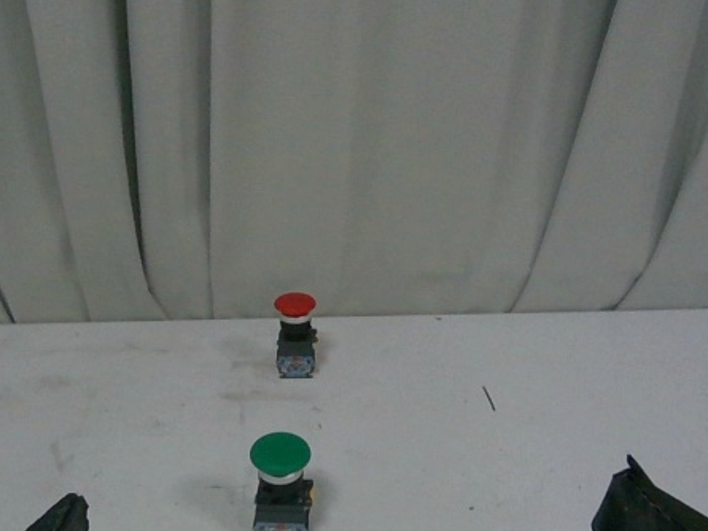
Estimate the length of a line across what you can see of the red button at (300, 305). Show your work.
True size ≈ 3.6 cm
Endpoints: (276, 305), (315, 305)
Size in pixels = 315 - 276 = 39 px
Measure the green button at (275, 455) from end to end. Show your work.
True size ≈ 3.7 cm
Endpoints: (250, 455), (309, 455)
Size in pixels = 309 - 250 = 59 px
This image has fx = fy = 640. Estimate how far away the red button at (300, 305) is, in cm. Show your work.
Depth = focal length · true size / size in pixels = 640 · 3.6 / 39 = 59.1 cm
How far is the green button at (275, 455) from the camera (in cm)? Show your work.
Depth = focal length · true size / size in pixels = 640 · 3.7 / 59 = 40.1 cm
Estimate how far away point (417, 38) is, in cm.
53.1
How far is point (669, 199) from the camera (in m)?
0.611
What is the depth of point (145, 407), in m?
0.569
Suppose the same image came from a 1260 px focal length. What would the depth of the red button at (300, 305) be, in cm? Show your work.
Depth = focal length · true size / size in pixels = 1260 · 3.6 / 39 = 116.3 cm
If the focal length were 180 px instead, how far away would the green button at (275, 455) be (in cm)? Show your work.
Depth = focal length · true size / size in pixels = 180 · 3.7 / 59 = 11.3 cm
